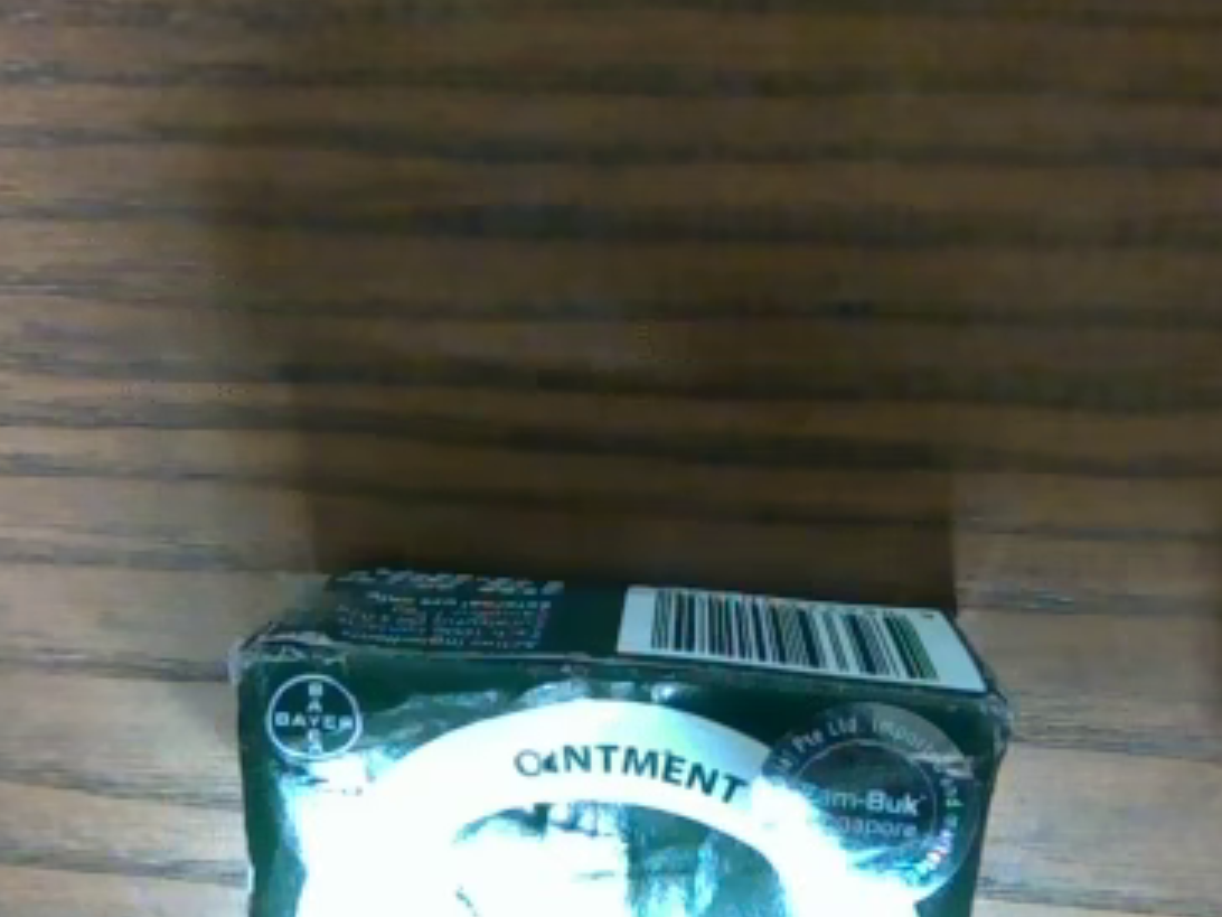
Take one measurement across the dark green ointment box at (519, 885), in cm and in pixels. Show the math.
True span ≈ 5.9 cm
Edges: (246, 885), (975, 885)
Span in the image = 975 − 246 = 729 px
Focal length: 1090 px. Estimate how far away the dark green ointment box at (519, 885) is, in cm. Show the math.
Distance = focal length × true span ÷ span in the image = 1090 × 5.9 ÷ 729 = 8.8 cm
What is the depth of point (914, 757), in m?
0.085
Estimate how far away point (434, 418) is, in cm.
10.5
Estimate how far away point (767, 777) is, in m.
0.084
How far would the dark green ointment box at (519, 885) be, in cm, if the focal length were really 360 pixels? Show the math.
Distance = focal length × true span ÷ span in the image = 360 × 5.9 ÷ 729 = 2.9 cm
